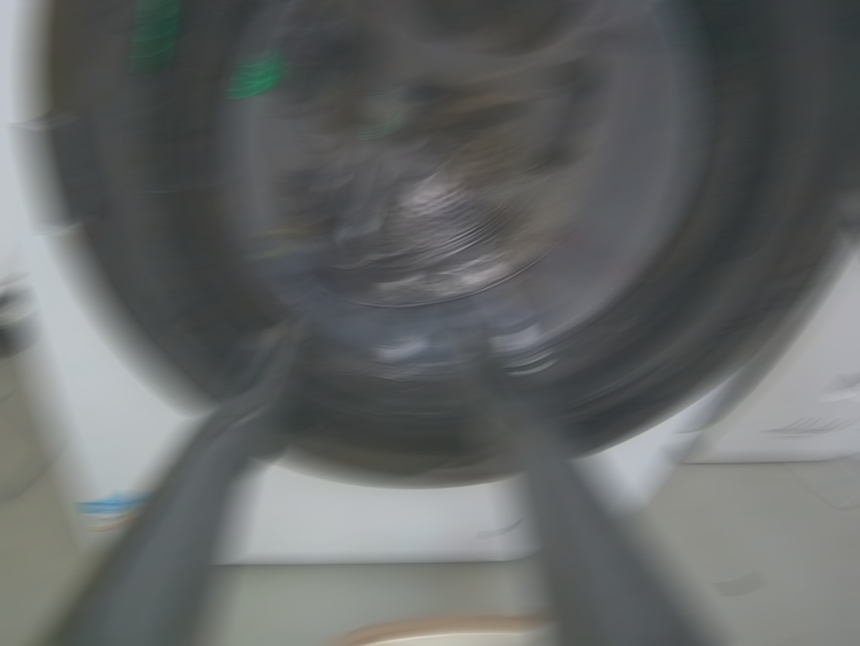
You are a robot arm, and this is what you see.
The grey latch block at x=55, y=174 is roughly one inch across.
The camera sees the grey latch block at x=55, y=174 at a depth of nine inches.
